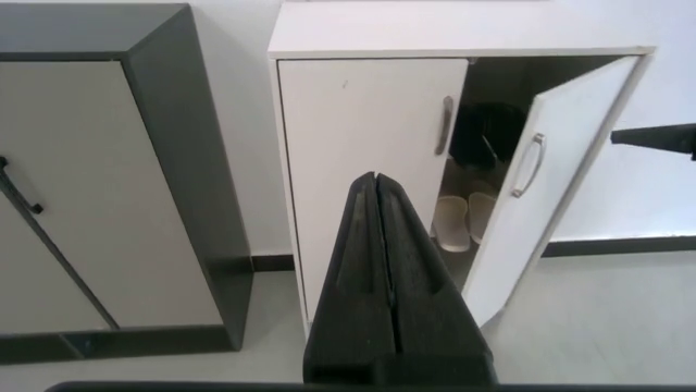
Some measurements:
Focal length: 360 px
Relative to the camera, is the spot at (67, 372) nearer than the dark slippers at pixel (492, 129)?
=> No.
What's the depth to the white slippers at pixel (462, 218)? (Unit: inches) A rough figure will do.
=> The depth of the white slippers at pixel (462, 218) is 31 in.
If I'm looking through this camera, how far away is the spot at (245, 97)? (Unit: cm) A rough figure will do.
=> Measured from the camera, the spot at (245, 97) is 74 cm away.
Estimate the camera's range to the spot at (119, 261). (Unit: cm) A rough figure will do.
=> Looking through the camera, the spot at (119, 261) is about 65 cm away.
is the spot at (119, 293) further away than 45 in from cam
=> No.
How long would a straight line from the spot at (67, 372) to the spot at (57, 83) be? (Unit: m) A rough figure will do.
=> From the spot at (67, 372) to the spot at (57, 83) it is 0.78 m.
